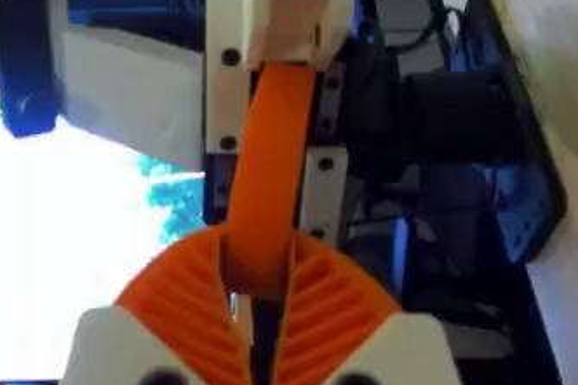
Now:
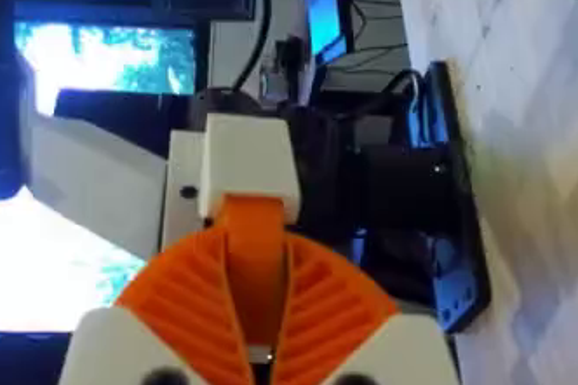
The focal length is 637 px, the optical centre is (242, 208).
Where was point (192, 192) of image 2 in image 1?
[234, 57]
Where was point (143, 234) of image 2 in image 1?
[185, 136]
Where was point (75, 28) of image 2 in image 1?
hidden
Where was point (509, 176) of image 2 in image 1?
[574, 67]
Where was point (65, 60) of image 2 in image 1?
hidden
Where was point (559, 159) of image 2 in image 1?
out of view
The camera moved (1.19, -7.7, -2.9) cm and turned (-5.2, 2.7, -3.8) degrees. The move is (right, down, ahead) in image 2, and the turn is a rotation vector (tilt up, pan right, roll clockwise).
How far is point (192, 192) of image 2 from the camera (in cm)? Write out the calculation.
In image 1: (234, 57)
Lens distortion: small
Corrected for the turn = (234, 57) rotated by (5.2, -2.7, 3.8) degrees = (216, -7)
Disparity in y = -7 − 192 = -199 px
Pixels from centre = -7 − 208 = -215 px
Depth = (focal length × move down − pixels from centre × move ahead) ÷ disparity = (637 × (-7.7) − (-215) × (-2.9)) ÷ (-199) = (-4904.9 − 623.5) ÷ (-199) = -5528.4 ÷ (-199) = 27.8 cm
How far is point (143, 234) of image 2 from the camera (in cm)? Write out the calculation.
In image 1: (185, 136)
Lens distortion: small
Corrected for the turn = (185, 136) rotated by (5.2, -2.7, 3.8) degrees = (160, 71)
Disparity in y = 71 − 234 = -163 px
Pixels from centre = 71 − 208 = -137 px
Depth = (focal length × move down − pixels from centre × move ahead) ÷ disparity = (637 × (-7.7) − (-137) × (-2.9)) ÷ (-163) = (-4904.9 − 397.3) ÷ (-163) = -5302.2 ÷ (-163) = 32.5 cm
